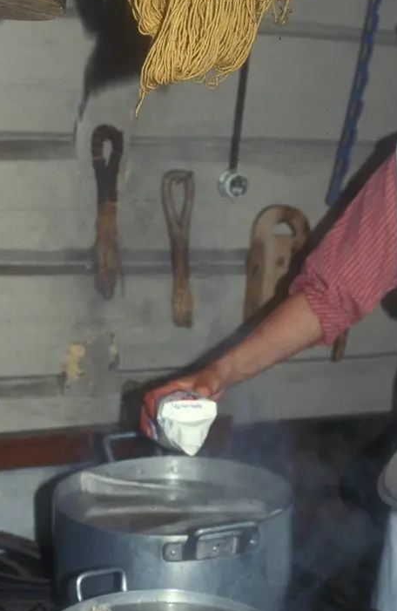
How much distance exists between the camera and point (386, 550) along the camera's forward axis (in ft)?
6.76

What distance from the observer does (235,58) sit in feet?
4.62

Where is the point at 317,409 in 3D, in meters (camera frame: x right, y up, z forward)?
(0.29, -0.26, 2.73)

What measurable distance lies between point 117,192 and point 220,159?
262mm

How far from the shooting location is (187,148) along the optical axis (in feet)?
8.05

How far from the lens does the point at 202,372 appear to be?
195 centimetres

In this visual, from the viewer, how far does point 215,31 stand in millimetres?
1366

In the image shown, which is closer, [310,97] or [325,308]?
[325,308]

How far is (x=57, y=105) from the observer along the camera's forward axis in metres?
2.30

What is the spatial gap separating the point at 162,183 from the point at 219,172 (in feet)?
0.49

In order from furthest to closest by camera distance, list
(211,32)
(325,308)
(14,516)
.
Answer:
(14,516) > (325,308) > (211,32)

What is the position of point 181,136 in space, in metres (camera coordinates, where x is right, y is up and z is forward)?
(-0.04, 0.37, 2.44)

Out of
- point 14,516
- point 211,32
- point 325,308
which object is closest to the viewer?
point 211,32

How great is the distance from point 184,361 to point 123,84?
65 cm

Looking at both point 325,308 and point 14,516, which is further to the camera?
point 14,516

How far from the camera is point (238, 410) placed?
104 inches

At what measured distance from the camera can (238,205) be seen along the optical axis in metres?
2.55

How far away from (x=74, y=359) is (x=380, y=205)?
767 millimetres

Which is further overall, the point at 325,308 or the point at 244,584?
the point at 325,308

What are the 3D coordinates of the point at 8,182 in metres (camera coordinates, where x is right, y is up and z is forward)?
(-0.39, 0.25, 2.30)

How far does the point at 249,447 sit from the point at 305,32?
98 cm

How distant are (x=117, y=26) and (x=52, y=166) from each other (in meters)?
0.33

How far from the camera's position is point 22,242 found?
2332 mm
